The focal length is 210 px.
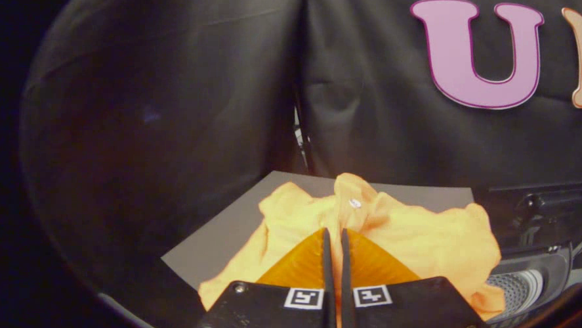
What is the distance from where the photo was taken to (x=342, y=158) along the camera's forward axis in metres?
0.57

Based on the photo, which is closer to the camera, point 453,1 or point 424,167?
point 453,1

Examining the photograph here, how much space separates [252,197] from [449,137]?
469mm

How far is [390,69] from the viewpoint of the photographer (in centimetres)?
41.2

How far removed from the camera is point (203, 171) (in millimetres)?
410

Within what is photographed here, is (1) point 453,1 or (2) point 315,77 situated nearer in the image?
(1) point 453,1

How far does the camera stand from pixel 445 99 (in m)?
0.37

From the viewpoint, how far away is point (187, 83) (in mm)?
333

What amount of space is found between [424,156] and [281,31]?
494 mm

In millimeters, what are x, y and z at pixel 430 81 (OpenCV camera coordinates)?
(304, -211, 370)

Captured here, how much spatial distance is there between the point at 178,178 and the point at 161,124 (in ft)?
0.40

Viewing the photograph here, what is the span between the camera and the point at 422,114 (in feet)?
1.41

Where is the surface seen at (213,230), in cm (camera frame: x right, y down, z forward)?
(-12.2, 11.6, 30.0)

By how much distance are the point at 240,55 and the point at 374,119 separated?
0.36m

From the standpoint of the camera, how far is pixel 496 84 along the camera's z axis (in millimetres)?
263

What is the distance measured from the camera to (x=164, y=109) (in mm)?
327

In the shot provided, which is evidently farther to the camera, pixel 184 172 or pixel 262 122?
pixel 262 122
